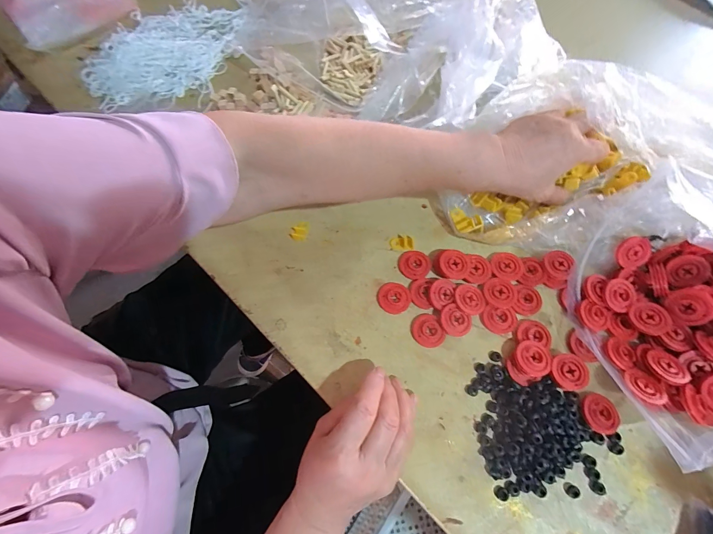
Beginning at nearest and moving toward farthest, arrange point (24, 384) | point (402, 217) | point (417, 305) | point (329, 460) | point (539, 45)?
point (24, 384)
point (329, 460)
point (417, 305)
point (402, 217)
point (539, 45)

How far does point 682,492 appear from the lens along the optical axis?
0.271 metres

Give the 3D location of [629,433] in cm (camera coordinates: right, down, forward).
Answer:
(24.3, 14.9, 28.8)

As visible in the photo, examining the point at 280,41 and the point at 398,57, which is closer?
the point at 398,57

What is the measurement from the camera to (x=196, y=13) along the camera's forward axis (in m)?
0.501

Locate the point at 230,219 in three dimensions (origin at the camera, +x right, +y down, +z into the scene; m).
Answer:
(-0.111, -0.042, 0.284)

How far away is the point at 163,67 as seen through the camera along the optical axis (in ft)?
1.471

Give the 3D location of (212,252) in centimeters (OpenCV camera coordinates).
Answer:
(-15.7, -1.6, 35.2)

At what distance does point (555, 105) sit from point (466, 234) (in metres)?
0.168

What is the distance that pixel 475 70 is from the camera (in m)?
0.351

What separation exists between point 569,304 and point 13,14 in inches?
33.69

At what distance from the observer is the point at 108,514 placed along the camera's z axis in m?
0.235

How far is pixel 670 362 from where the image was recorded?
0.293 metres

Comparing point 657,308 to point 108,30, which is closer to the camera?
point 657,308

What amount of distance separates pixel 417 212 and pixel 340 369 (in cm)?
19.7

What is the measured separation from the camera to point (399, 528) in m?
0.851

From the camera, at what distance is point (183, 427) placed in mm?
383

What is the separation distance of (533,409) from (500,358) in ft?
0.162

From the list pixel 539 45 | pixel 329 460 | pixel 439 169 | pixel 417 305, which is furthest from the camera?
pixel 539 45

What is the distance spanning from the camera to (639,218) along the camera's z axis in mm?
323

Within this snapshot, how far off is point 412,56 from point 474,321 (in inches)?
12.82

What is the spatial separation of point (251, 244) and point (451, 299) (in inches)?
8.76

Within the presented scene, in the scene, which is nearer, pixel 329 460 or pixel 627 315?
pixel 329 460
